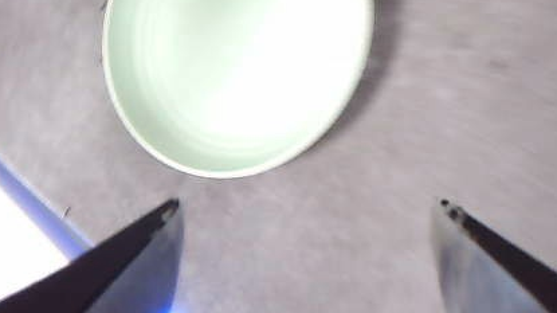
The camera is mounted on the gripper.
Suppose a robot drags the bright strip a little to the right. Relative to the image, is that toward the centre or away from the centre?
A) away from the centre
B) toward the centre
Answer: B
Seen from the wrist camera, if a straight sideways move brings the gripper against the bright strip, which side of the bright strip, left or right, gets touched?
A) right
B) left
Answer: A
